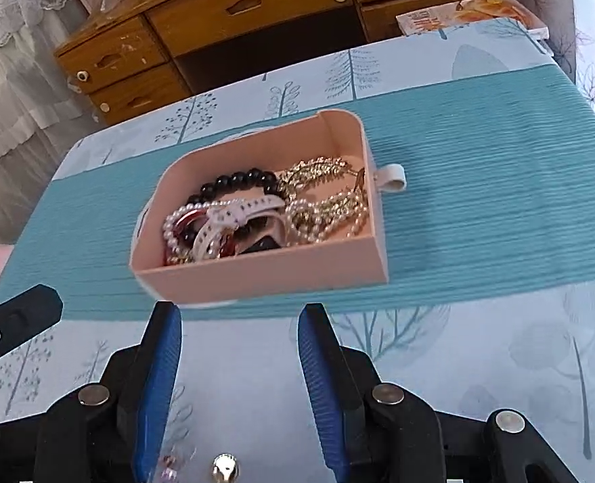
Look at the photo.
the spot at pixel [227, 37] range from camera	1010 mm
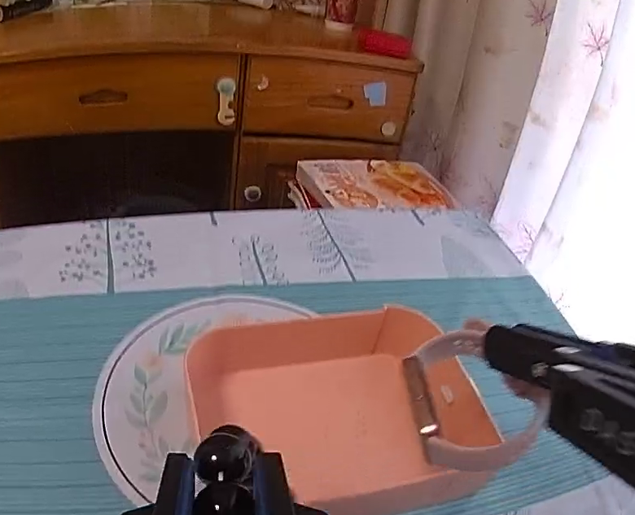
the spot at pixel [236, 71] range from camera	863 mm
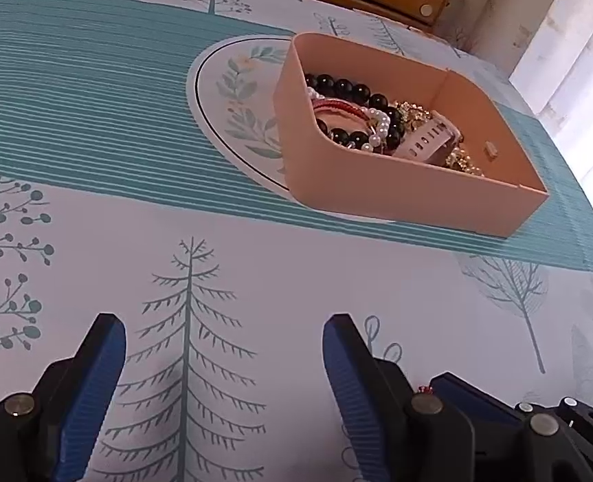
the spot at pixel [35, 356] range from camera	134 mm
